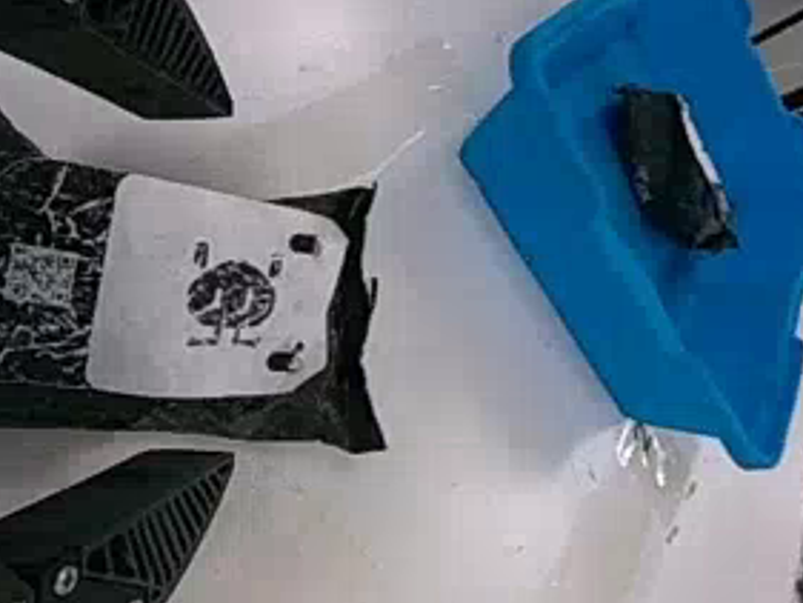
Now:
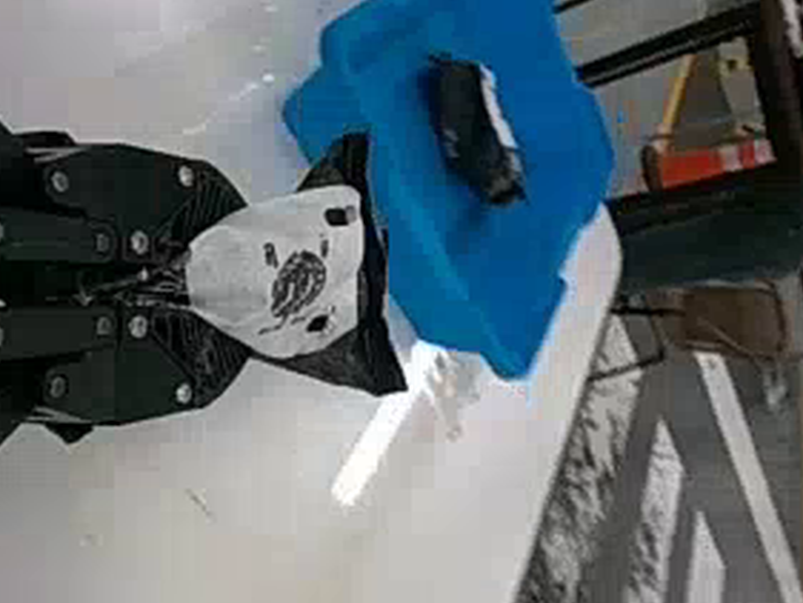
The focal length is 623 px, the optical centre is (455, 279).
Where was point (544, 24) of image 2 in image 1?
[743, 48]
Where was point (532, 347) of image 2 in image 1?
[781, 428]
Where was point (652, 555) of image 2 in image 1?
out of view
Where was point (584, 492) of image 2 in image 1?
hidden
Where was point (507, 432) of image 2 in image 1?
[732, 535]
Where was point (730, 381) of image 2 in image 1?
out of view
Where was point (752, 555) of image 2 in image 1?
out of view
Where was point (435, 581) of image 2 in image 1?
out of view
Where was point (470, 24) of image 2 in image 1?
[652, 56]
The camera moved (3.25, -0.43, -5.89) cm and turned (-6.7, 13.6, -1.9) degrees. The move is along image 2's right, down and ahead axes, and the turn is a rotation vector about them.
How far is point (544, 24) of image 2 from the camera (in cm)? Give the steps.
Match in image 1: (743, 48)
Lens distortion: small
Corrected for the turn = (743, 48) rotated by (6.7, -13.6, 1.9) degrees = (596, -10)
Parallax in x = 596 − 544 = 52 px
Pixels from centre = 596 − 455 = 141 px
Depth = (focal length × move right − pixels from centre × move ahead) ÷ parallax = (623 × 3.25 − 141 × (-5.89)) ÷ 52 = (2024.75 − (-830.49)) ÷ 52 = 2855.24 ÷ 52 = 54.9 cm
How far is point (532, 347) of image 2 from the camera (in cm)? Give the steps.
Match in image 1: (781, 428)
Lens distortion: small
Corrected for the turn = (781, 428) rotated by (6.7, -13.6, 1.9) degrees = (603, 350)
Parallax in x = 603 − 532 = 71 px
Pixels from centre = 603 − 455 = 148 px
Depth = (focal length × move right − pixels from centre × move ahead) ÷ parallax = (623 × 3.25 − 148 × (-5.89)) ÷ 71 = (2024.75 − (-871.72)) ÷ 71 = 2896.47 ÷ 71 = 40.8 cm
